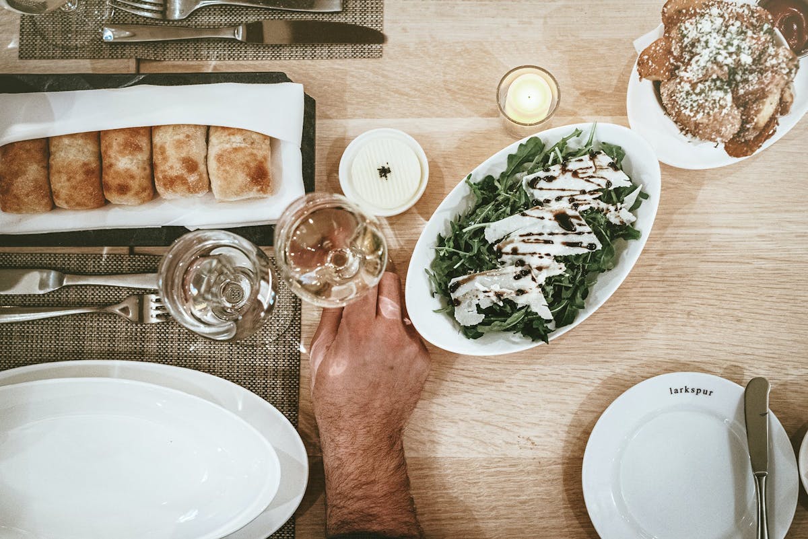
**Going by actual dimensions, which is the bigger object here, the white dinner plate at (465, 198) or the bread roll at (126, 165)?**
The white dinner plate.

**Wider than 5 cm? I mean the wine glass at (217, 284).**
Yes.

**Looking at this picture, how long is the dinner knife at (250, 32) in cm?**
23.3 cm.

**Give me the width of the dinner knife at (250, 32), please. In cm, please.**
1.6 cm.

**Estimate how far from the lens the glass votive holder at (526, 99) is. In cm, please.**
48.9 cm.

